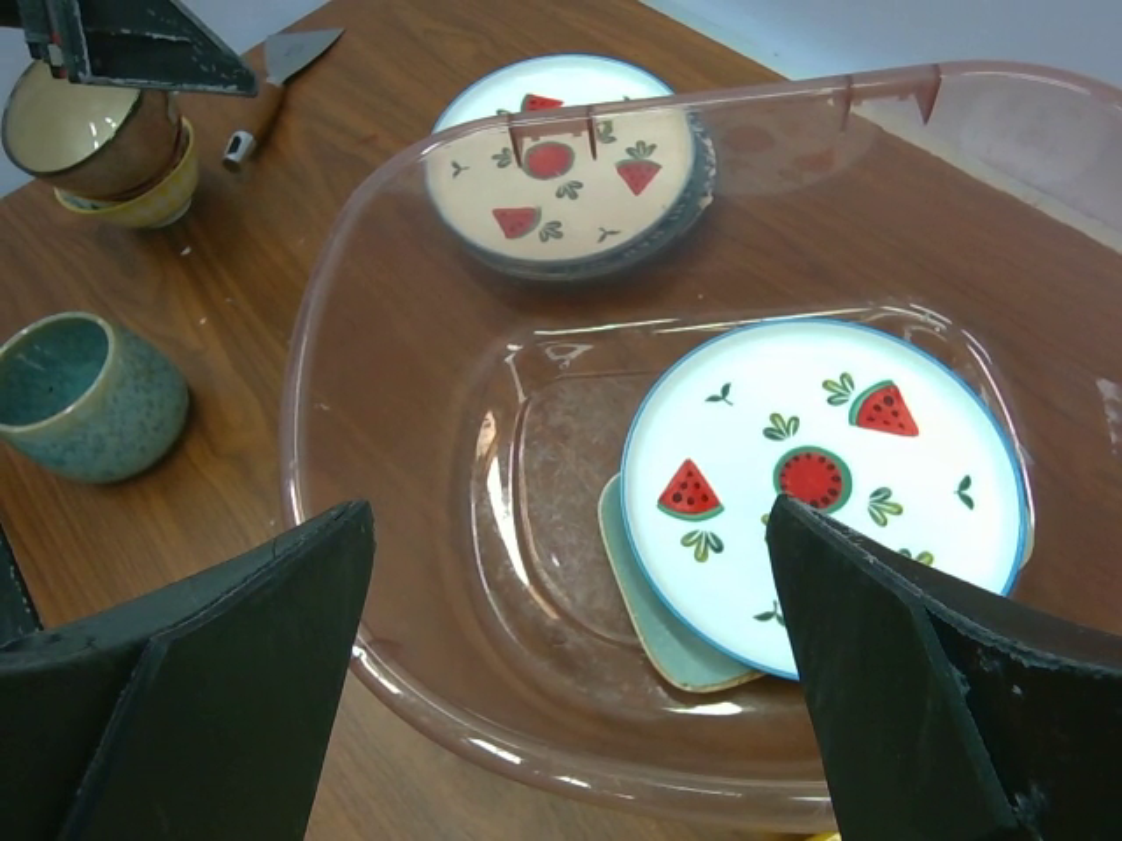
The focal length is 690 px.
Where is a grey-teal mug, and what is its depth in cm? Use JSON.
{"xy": [92, 398], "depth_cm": 42.0}
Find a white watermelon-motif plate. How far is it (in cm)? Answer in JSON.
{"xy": [835, 416], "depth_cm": 39.1}
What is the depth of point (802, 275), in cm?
48.7
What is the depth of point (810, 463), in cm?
38.2
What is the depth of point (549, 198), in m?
0.42
